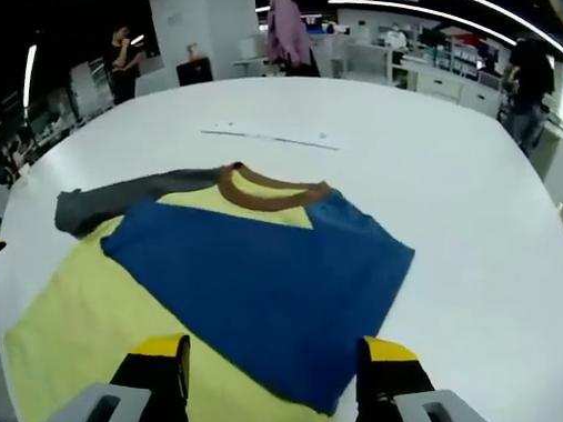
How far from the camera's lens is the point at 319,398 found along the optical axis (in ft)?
0.34

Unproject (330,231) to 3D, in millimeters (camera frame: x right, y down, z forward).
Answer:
(44, 18, 209)

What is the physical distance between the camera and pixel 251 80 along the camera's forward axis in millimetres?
905

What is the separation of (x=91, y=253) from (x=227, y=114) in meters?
0.44

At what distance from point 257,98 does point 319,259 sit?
1.901 ft

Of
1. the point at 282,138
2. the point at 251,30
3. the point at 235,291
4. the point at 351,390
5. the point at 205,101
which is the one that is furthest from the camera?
the point at 251,30

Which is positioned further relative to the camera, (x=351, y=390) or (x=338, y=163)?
(x=338, y=163)

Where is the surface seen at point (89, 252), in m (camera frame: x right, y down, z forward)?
(-0.239, 0.046, 0.218)

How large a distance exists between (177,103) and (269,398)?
3.082 ft

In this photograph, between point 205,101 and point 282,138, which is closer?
point 282,138

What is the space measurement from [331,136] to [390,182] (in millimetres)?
151

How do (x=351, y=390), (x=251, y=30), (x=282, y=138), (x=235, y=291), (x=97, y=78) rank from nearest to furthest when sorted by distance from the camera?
(x=351, y=390), (x=235, y=291), (x=282, y=138), (x=251, y=30), (x=97, y=78)

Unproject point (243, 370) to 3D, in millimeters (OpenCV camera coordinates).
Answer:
(-23, 102, 125)

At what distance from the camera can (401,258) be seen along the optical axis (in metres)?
0.18

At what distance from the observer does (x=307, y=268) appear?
0.18m

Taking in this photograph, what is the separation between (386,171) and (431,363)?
0.23 metres

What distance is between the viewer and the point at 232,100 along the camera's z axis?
642 millimetres

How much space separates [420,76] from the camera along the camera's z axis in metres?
1.53

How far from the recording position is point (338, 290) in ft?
0.53

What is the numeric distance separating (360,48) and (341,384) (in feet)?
7.45

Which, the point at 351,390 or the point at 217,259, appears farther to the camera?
the point at 217,259

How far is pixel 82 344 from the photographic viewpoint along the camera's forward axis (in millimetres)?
130

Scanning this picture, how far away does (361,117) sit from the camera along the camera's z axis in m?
0.44
